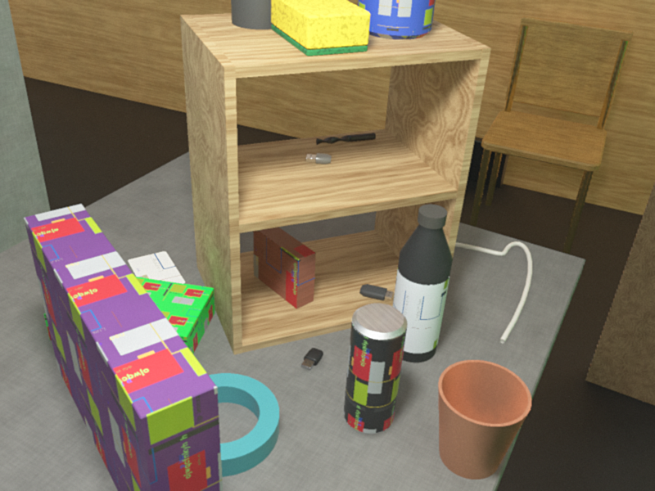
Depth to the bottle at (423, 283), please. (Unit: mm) 711 mm.
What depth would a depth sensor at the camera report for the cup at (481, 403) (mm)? 665 mm.
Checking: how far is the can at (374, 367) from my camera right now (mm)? 624 mm.
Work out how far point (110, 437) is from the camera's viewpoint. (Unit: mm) 552 mm.
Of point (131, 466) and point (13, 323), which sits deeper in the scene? Point (13, 323).
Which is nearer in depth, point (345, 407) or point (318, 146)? Point (345, 407).
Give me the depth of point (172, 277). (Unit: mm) 891 mm.
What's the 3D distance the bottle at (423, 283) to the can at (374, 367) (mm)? 129 mm.
